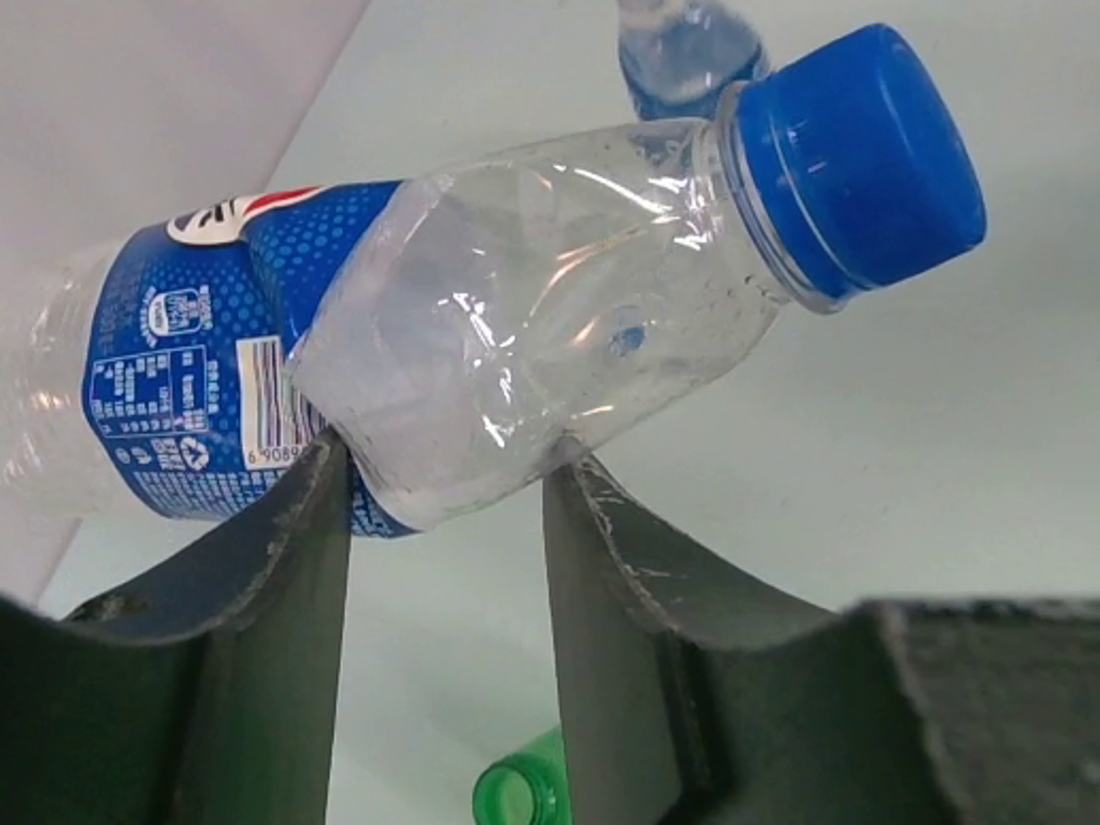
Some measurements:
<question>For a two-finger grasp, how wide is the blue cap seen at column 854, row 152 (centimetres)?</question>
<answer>2.3 cm</answer>
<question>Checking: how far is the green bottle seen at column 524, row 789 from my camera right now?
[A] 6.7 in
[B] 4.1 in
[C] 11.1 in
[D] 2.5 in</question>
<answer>[C] 11.1 in</answer>
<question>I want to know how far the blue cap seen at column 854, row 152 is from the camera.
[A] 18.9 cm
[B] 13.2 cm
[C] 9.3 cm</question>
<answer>[C] 9.3 cm</answer>
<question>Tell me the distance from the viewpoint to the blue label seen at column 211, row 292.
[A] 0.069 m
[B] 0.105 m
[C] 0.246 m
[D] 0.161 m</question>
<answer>[D] 0.161 m</answer>
